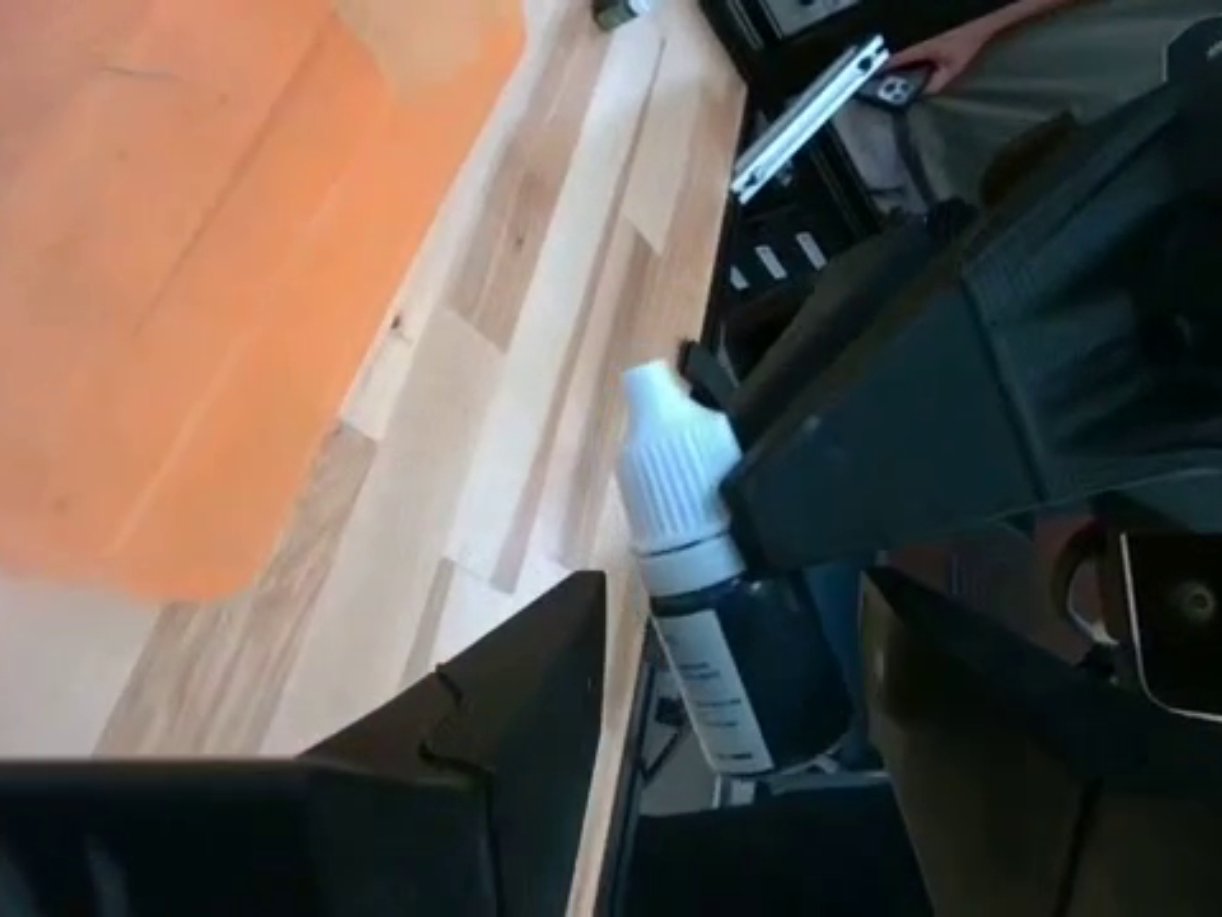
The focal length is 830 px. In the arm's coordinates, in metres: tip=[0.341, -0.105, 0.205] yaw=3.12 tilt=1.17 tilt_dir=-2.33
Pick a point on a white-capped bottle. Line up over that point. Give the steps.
White-capped bottle: at (686, 566)
Spot straight below the gripper: (33, 707)
Error right in the picture ≈ -0.025 m (measured parallel to the ground, though from here the point appears right of the landing spot)
Error up in the picture ≈ -0.002 m
Picture right, in the arm's axes = (cos(yaw), sin(yaw)) = (cos(3.12), sin(3.12)) = (-1.000, 0.022)
Picture up, in the arm's axes = (-sin(yaw), cos(yaw)) = (-0.022, -1.000)
Move = error right · picture right + error up · picture up = -0.025 · (-1.000, 0.022) + (-0.002) · (-0.022, -1.000) = (0.025, 0.001) m
Goal = tip + move = (0.341, -0.105) + (0.025, 0.001) = (0.366, -0.104) m
Distance to move = √(0.025² + 0.001²) = 0.025 m
Lined up before the move (within 0.02 m)? 0.025 ≥ 0.02, so no
